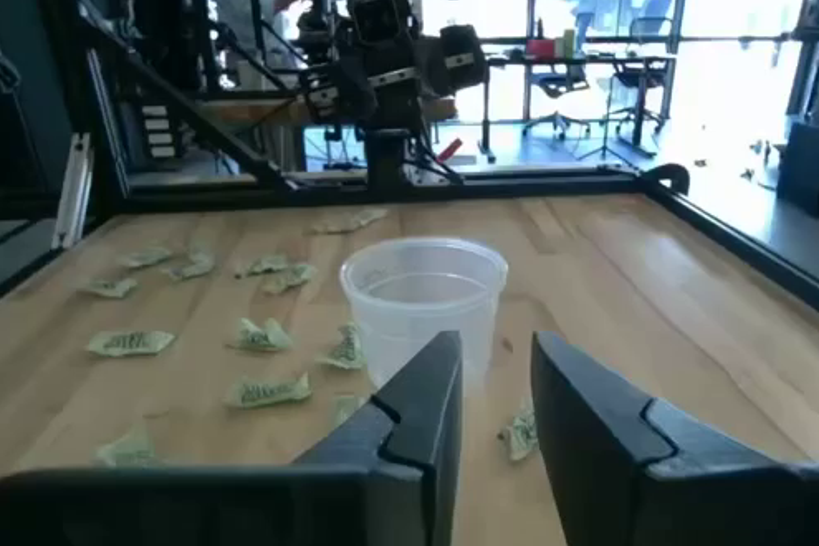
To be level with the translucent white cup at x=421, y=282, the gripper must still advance twenty-seven centimetres.
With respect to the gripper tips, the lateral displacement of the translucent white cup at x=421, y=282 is four centimetres to the left.
